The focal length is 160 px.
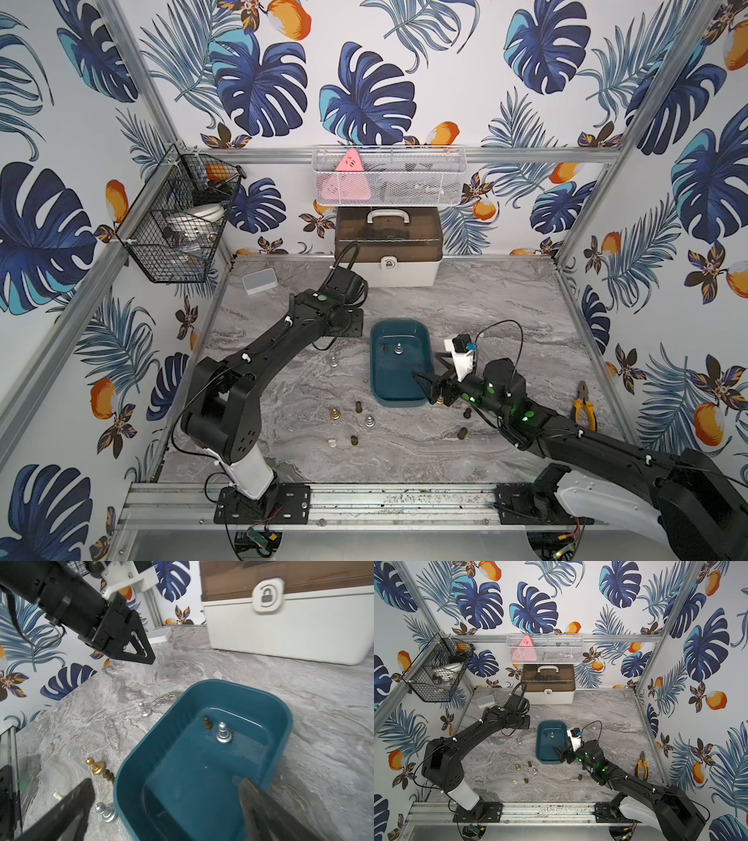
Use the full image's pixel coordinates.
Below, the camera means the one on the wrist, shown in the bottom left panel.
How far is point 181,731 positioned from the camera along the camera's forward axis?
1.005 feet

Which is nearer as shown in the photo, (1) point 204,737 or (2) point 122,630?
(2) point 122,630

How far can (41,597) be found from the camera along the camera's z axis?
144 millimetres

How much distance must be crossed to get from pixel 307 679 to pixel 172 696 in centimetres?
27.9

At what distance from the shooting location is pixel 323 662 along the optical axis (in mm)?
356

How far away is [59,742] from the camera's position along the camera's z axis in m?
0.374

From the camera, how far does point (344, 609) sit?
28.0cm

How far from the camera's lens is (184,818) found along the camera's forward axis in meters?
0.220

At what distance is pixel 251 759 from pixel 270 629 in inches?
10.40

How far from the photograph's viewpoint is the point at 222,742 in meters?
0.277

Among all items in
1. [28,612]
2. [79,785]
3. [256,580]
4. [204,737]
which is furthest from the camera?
[28,612]

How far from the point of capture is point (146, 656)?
252 mm

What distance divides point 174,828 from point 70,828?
183 millimetres

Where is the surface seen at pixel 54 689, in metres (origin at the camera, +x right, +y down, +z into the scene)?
(-0.527, -0.044, 0.559)

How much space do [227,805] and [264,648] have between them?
33.3 centimetres

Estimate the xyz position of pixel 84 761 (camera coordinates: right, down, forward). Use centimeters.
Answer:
(-22.6, 12.4, 32.0)

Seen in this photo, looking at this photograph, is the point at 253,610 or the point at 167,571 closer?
the point at 253,610
